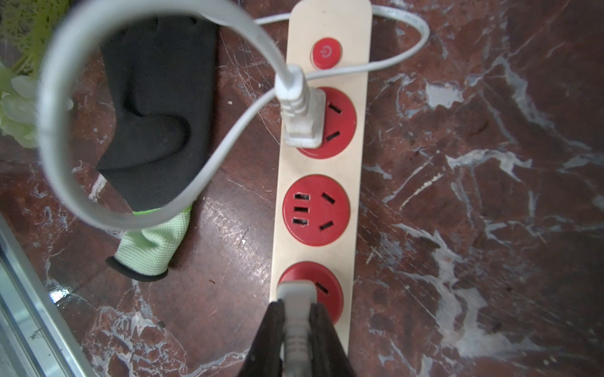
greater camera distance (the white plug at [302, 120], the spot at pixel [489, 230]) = the spot at pixel [489, 230]
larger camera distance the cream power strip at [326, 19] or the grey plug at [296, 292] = the cream power strip
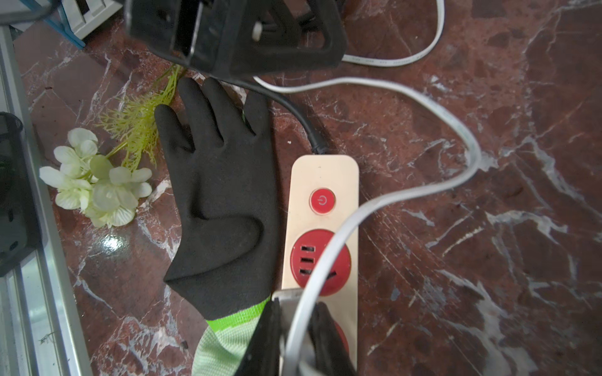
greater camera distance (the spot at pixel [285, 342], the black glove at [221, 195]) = the black glove at [221, 195]
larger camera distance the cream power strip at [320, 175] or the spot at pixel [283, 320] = the cream power strip at [320, 175]
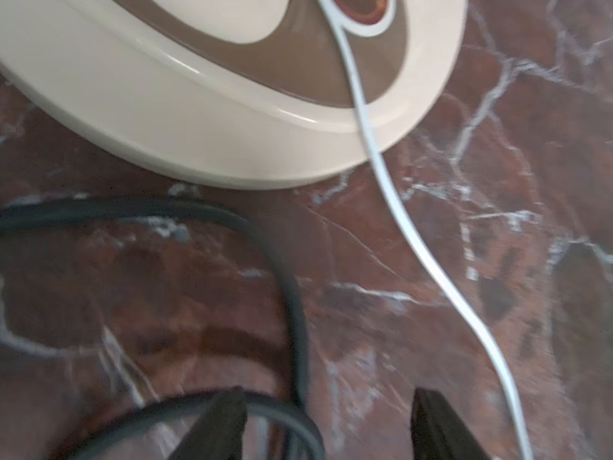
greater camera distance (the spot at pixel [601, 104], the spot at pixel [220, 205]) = the spot at pixel [601, 104]
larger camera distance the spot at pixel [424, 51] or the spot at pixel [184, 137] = the spot at pixel [424, 51]
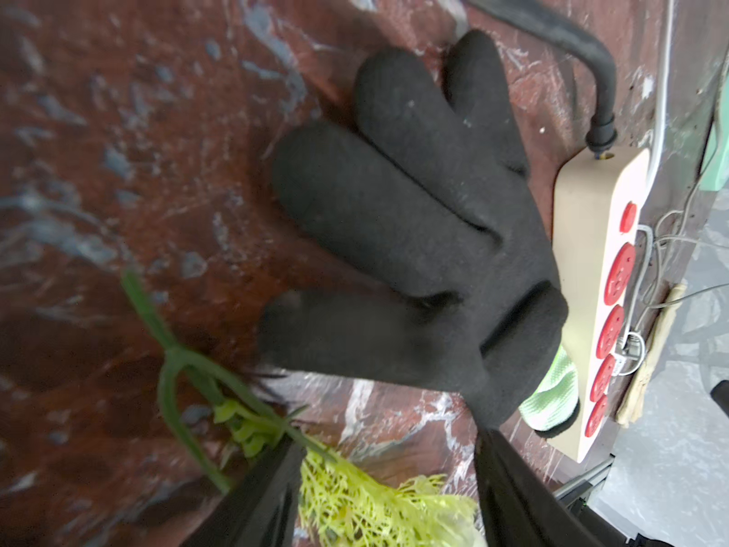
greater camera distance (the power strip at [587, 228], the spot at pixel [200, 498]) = the power strip at [587, 228]
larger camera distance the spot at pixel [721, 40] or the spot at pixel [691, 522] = the spot at pixel [691, 522]
